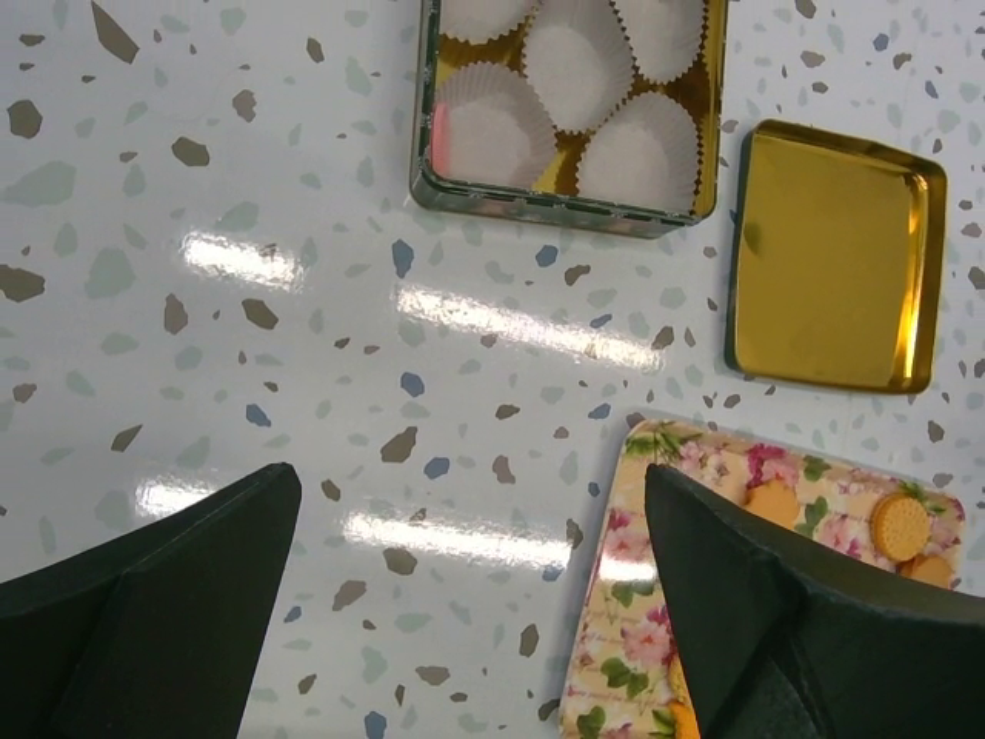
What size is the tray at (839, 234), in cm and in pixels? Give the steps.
Actual size ~ 17.7 cm
Edge pixels: (824, 384), (851, 138)
Apparent size = sqrt((851 - 824)**2 + (384 - 138)**2) = 247 px
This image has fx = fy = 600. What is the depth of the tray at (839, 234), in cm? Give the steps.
Distance = focal length * actual size / apparent size = 600 * 17.7 / 247 = 43.0 cm
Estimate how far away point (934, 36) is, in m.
0.455
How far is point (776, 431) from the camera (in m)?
0.420
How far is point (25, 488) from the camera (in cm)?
29.9
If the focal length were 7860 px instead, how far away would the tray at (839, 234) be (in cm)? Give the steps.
Distance = focal length * actual size / apparent size = 7860 * 17.7 / 247 = 563.2 cm
